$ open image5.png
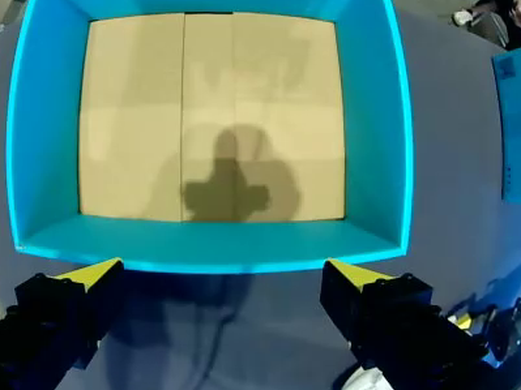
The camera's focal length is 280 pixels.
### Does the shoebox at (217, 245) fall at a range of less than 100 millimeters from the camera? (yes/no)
No.

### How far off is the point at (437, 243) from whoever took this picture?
402 millimeters.

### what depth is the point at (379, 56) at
240 millimeters.

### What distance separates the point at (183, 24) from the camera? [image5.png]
302 millimeters.

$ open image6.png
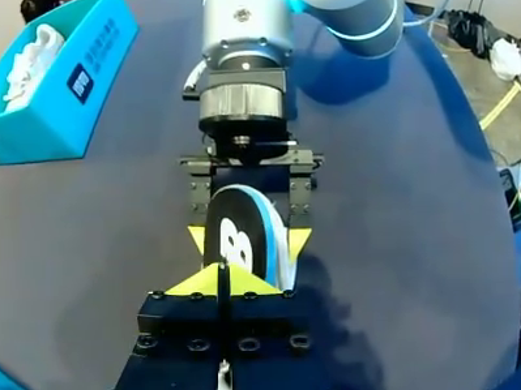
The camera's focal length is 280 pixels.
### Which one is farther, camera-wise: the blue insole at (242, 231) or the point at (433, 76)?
The point at (433, 76).

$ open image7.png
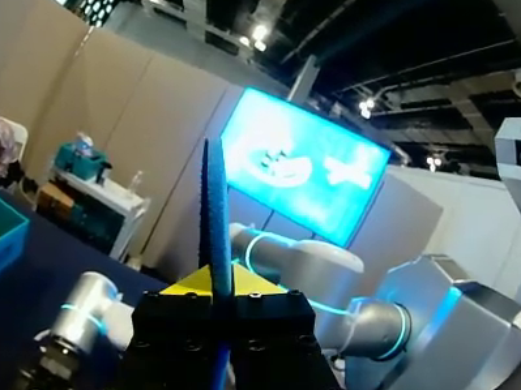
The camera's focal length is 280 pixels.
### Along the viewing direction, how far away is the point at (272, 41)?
6900 millimeters.

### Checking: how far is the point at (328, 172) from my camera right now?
1641 millimeters.

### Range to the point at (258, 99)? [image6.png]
181 millimeters.

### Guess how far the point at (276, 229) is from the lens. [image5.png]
320 millimeters.

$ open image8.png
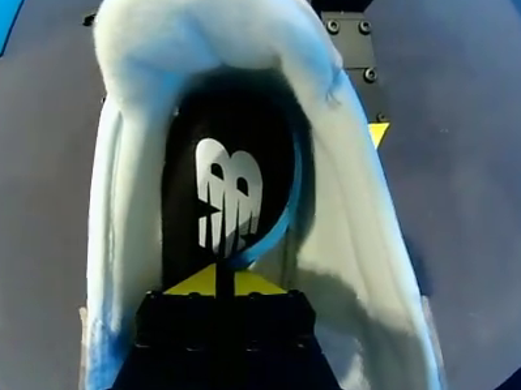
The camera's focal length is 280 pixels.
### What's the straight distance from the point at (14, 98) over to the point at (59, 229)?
137 millimeters.

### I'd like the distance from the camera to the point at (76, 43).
163 millimeters.

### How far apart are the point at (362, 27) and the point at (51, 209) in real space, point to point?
214 millimeters.

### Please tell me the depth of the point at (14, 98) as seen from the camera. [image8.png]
163 millimeters.

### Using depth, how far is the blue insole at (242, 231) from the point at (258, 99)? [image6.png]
92 millimeters.

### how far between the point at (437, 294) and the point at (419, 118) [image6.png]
242 millimeters.

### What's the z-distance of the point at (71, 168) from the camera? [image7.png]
1606 millimeters.

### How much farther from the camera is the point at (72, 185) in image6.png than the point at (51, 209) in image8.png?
204 millimeters.

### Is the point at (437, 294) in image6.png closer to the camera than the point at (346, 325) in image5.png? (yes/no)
No.

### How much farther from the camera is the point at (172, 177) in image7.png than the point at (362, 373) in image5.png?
1878 millimeters.

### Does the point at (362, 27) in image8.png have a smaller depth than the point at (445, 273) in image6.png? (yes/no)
Yes.

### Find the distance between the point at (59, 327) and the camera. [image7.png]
382 millimeters.

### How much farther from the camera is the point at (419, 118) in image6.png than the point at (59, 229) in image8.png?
193 millimeters.

